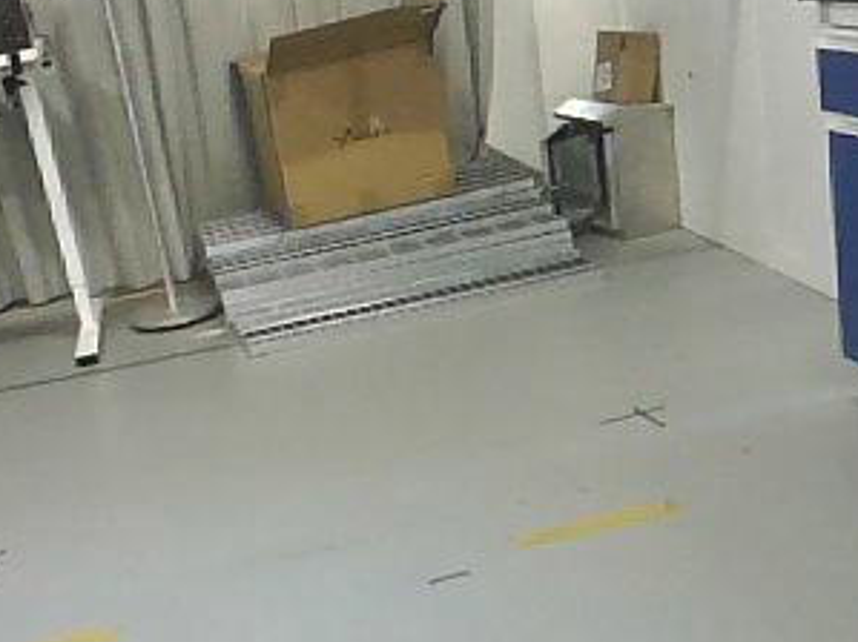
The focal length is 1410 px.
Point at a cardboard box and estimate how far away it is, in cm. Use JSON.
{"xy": [342, 96], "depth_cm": 383.7}
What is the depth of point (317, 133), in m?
3.858
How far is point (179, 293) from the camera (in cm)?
425.8
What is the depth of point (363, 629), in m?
2.140
